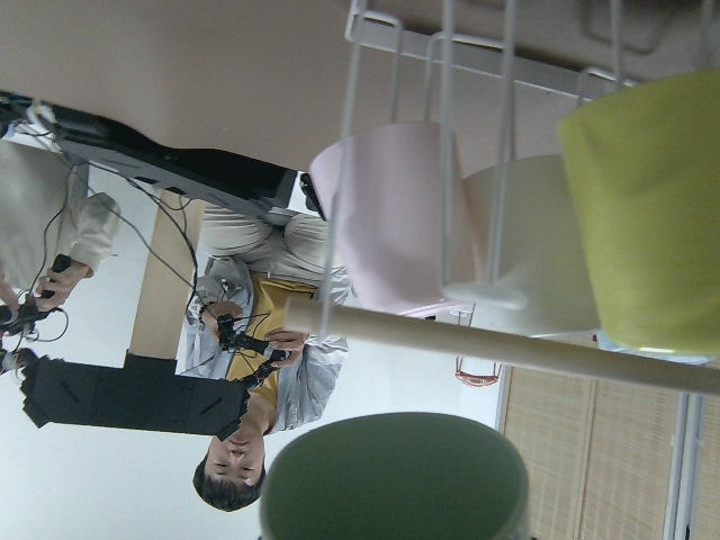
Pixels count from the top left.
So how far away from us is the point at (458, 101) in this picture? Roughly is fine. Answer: 37 centimeters
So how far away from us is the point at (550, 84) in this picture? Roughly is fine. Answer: 30 centimeters
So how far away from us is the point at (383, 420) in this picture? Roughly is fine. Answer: 19 centimeters
